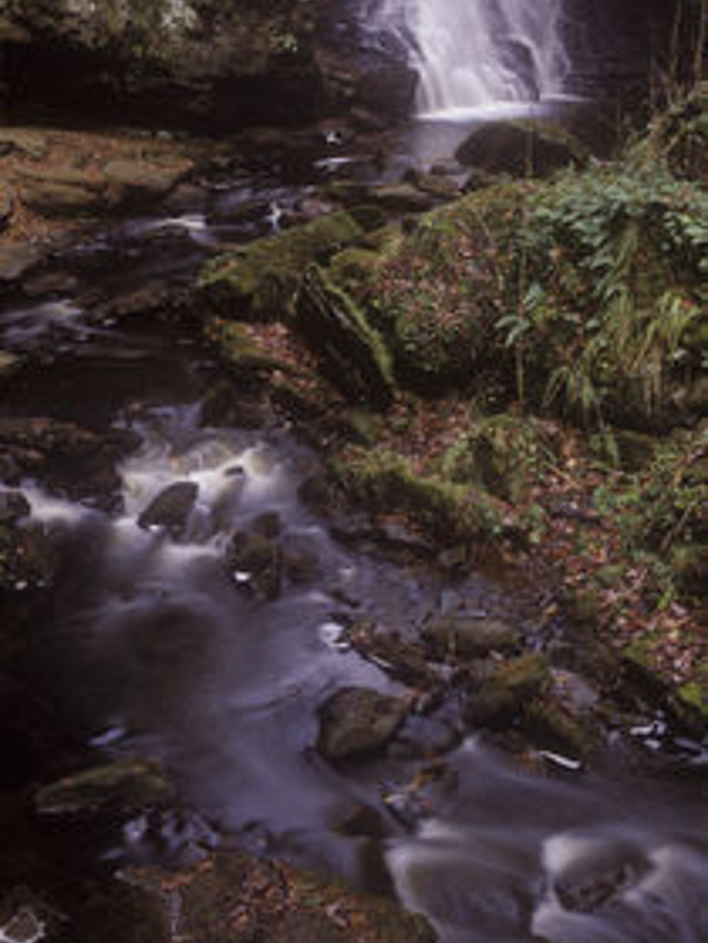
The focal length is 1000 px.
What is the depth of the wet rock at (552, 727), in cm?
438.3
